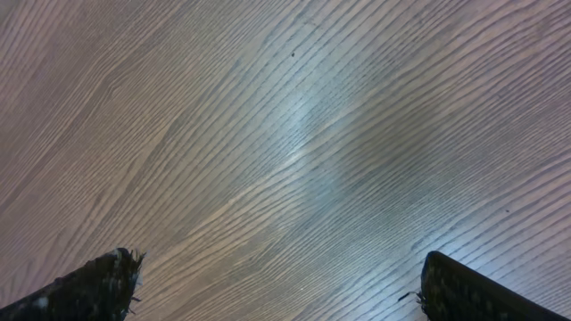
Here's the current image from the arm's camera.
Let me know the depth of the spot at (x=360, y=263). In inches, please.
Answer:
13.4 in
Quick one: the spot at (x=419, y=184) nearer the lens than the spot at (x=192, y=229)? Write 1 for yes and 0 for no.
Answer:
1
Farther one, the spot at (x=305, y=264) or the spot at (x=26, y=268)?
Answer:
the spot at (x=26, y=268)
how far away is the spot at (x=26, y=268) from the spot at (x=192, y=229)
In inches, please.
Answer:
11.9 in
Do you think the spot at (x=33, y=202) or the spot at (x=391, y=185) is closer to the camera?
Answer:
the spot at (x=391, y=185)
distance from the spot at (x=305, y=264) to the spot at (x=419, y=184)? In inches, please.
Answer:
6.4 in
Measure the straight-line distance from the spot at (x=391, y=185) to the spot at (x=33, y=202). In inches, please.
Answer:
19.8 in
